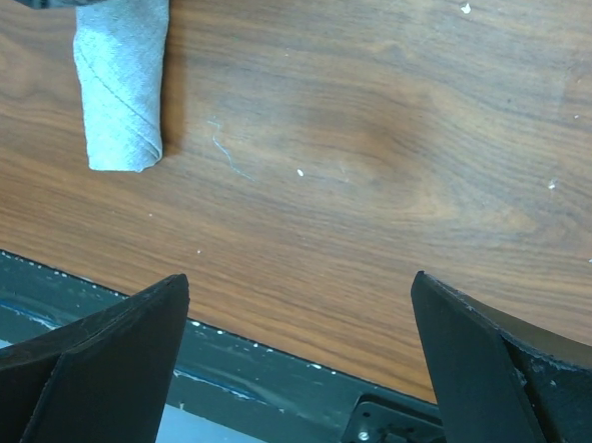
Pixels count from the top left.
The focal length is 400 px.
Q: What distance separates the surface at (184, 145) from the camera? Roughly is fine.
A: 29 cm
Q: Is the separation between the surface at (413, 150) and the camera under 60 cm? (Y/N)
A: Y
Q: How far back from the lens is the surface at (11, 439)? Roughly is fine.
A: 6 cm
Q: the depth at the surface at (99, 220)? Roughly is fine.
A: 34 cm
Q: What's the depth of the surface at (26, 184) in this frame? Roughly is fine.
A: 34 cm
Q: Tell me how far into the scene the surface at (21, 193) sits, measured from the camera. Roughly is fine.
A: 34 cm
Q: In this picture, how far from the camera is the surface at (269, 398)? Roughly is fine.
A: 36 cm
